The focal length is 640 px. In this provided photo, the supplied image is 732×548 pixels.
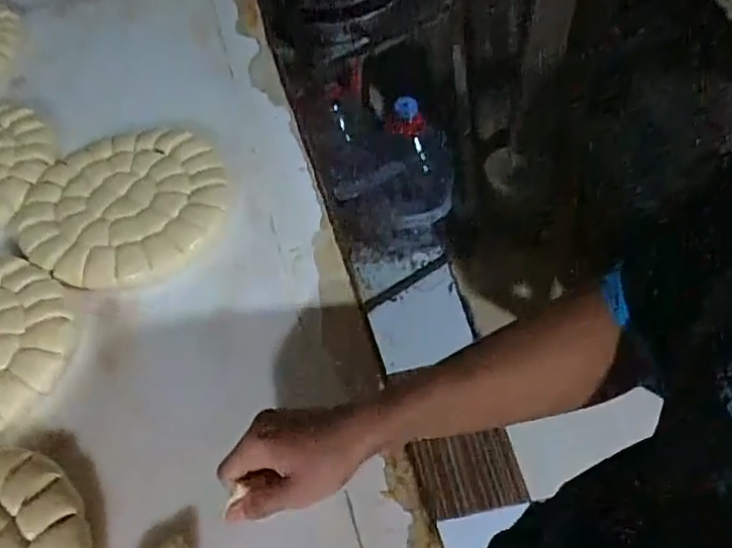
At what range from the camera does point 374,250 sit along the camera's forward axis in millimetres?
1932

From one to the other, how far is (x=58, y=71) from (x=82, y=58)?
0.261 ft

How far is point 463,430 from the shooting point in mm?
499

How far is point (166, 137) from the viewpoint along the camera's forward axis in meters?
0.868

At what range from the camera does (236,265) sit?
761 mm

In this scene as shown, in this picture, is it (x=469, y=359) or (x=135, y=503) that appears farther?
(x=135, y=503)

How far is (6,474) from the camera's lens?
1.893 ft

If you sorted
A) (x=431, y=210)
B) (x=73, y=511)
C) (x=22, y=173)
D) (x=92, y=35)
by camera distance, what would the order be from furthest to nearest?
(x=431, y=210)
(x=92, y=35)
(x=22, y=173)
(x=73, y=511)

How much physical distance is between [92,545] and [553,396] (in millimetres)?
414

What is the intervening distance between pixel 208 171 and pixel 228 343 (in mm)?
258

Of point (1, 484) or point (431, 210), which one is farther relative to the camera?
point (431, 210)

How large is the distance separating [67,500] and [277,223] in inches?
14.92

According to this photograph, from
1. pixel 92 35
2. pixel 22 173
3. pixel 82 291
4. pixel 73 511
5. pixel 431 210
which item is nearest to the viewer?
pixel 73 511

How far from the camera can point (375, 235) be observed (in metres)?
1.894

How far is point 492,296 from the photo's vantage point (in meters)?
1.729

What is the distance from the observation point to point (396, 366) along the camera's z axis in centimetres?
168.7

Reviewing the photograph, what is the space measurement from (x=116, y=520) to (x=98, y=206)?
0.391 meters

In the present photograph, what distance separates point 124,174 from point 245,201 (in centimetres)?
16.6

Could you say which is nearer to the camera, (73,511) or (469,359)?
(469,359)

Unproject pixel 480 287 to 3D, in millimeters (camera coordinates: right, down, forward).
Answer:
(309, 39, 1747)

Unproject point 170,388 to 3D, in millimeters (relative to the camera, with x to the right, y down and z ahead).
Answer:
(-197, 115, 633)

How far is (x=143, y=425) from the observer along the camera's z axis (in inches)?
24.38

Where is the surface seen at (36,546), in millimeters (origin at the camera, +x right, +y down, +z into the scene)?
(-285, 236, 534)
